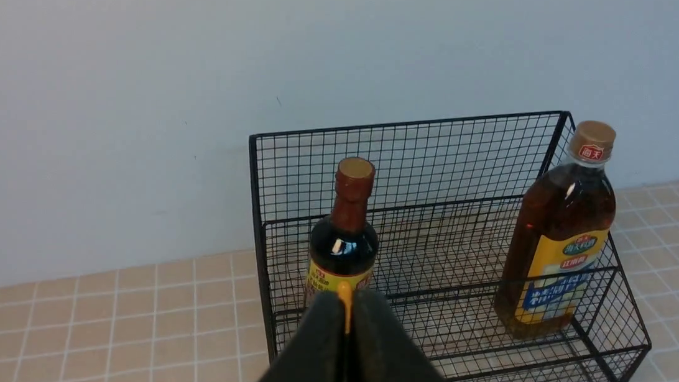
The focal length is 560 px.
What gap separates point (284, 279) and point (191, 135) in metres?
0.220

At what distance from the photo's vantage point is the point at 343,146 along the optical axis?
689 millimetres

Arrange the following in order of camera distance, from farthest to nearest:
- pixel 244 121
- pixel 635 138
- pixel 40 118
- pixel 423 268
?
pixel 635 138 → pixel 423 268 → pixel 244 121 → pixel 40 118

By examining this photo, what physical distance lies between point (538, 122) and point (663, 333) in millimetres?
303

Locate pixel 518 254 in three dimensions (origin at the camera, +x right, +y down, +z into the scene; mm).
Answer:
(185, 66, 582)

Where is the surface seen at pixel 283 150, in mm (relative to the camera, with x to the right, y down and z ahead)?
(-66, -49, 668)

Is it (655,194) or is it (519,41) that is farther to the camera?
(655,194)

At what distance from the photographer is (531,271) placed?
567 mm

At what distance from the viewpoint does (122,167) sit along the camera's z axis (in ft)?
2.059

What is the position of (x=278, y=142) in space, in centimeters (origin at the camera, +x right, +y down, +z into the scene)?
(-7.1, -5.7, 65.9)

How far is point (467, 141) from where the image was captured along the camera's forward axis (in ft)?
2.417

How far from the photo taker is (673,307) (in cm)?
72.5

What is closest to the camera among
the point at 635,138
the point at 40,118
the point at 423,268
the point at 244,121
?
the point at 40,118

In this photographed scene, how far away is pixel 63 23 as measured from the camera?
19.95 inches

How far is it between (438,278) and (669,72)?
1.369 feet

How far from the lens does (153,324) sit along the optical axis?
2.163ft

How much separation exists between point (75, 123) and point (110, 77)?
65 mm

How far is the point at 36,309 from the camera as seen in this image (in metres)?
0.668

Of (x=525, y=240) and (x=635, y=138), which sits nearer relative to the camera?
(x=525, y=240)

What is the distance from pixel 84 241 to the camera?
0.682 m

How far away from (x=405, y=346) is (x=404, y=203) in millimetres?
695

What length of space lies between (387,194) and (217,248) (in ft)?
0.782

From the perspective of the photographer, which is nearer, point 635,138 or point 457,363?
point 457,363
